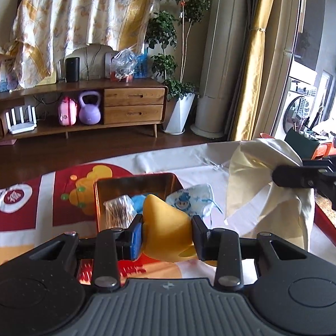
the copper-coloured tin near (136,184) depth from viewpoint - 0.46 m
the blue-and-white printed face mask near (189,200)/the point at (81,144) closer to camera - the blue-and-white printed face mask near (189,200)
distance from the point at (26,166) to the copper-coloured tin near (136,184) - 1.27 m
measured depth of the yellow soft wedge near (167,228) - 0.13 m
the point at (335,72) minus the point at (211,201) depth - 1.63 m
depth at the point at (87,72) - 1.63 m
the point at (26,166) camera range - 1.29 m
the point at (262,46) distance from lens - 1.44 m
